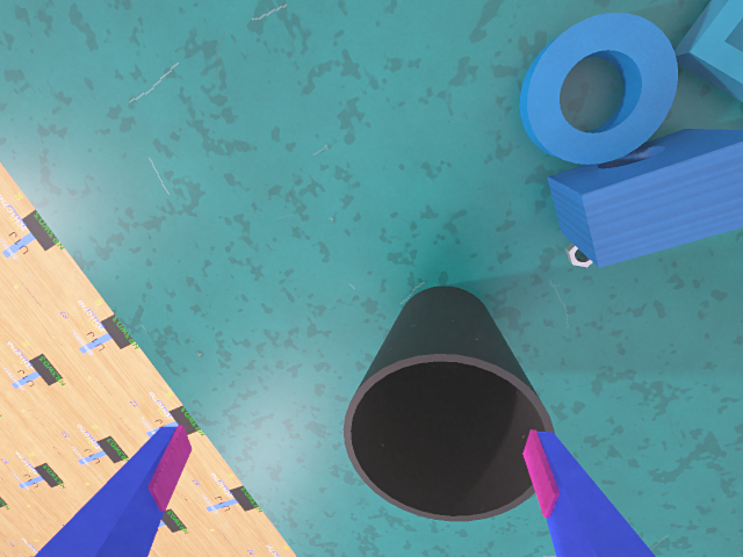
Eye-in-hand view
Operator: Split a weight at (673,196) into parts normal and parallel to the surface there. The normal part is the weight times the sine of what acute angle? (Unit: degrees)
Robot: 90
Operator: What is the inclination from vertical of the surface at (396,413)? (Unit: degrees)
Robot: 7
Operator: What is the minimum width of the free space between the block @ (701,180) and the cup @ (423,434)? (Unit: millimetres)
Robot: 48
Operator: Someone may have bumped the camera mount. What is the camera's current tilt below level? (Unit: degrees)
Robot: 67
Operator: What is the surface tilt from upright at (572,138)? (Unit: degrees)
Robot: 90
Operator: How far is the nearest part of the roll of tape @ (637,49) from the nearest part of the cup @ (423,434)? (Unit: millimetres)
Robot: 79
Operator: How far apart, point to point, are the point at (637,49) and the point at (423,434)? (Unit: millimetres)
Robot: 192
